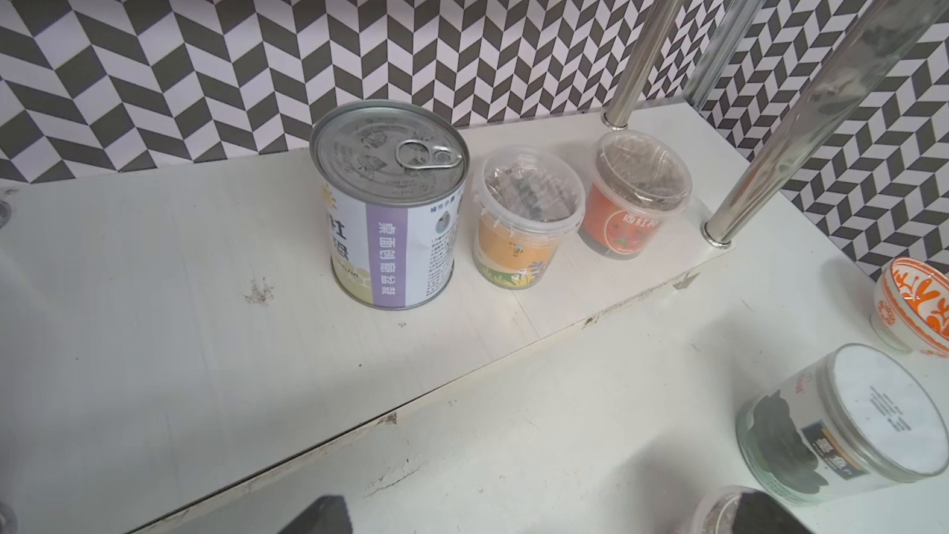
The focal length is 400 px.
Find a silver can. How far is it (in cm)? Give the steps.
Location: (389, 155)
Edge pixels: (326, 215), (463, 189)
Apparent span = √((463 − 326)² + (215 − 189)²) = 139 px
Physical span ≈ 6.7 cm
Depth = focal length × physical span ÷ apparent span = 400 × 6.7 ÷ 139 = 19.3 cm
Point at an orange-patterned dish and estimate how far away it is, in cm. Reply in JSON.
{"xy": [908, 319], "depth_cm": 41.1}
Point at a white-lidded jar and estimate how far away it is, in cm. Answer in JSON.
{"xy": [844, 432], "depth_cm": 25.8}
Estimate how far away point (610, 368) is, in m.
0.34
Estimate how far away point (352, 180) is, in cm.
18.5
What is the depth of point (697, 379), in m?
0.36
